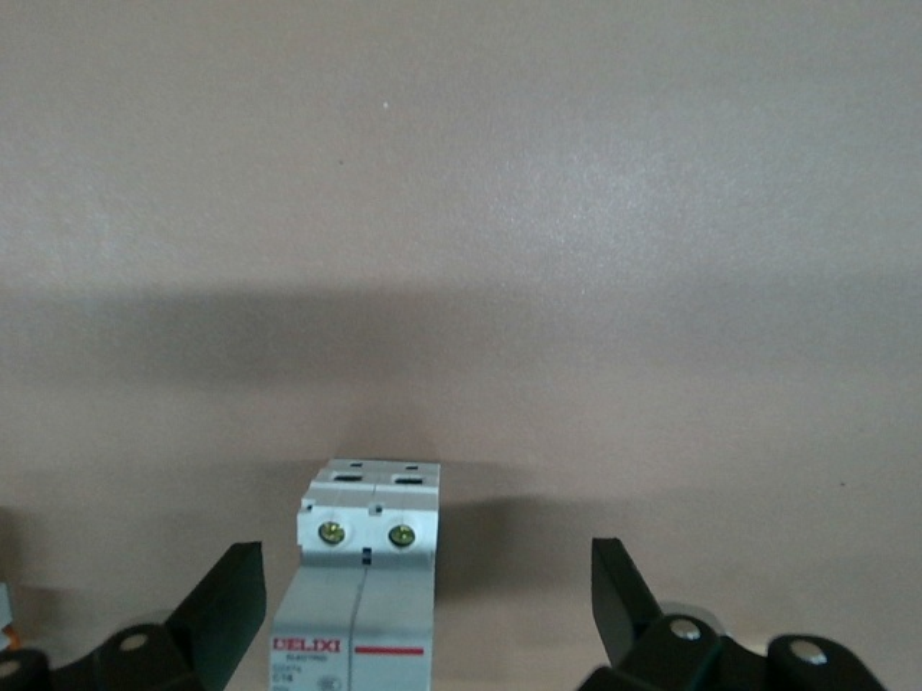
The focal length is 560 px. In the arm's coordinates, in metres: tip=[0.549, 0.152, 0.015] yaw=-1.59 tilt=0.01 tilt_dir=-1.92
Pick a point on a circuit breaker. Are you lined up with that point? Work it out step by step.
Circuit breaker: pixel (366, 576)
Where the gripper would land: (427, 550)
Offset right in the image ≈ -0.014 m
Offset up in the image ≈ 0.005 m, after correcting for the viewing angle (in raw pixels, the point is below the landing spot)
Image right, in the arm's axes = (cos(yaw), sin(yaw)) = (cos(-1.59), sin(-1.59)) = (-0.019, -1.000)
Image up, in the arm's axes = (-sin(yaw), cos(yaw)) = (1.000, -0.019)
Move = offset right × image right + offset up × image up = -0.014 × (-0.019, -1.000) + 0.005 × (1.000, -0.019) = (0.005, 0.014) m
Goal = tip + move = (0.549, 0.152) + (0.005, 0.014) = (0.554, 0.166) m
Distance to move = √(0.005² + 0.014²) = 0.015 m
Lined up (within 0.02 m)? 0.015 < 0.02, so yes
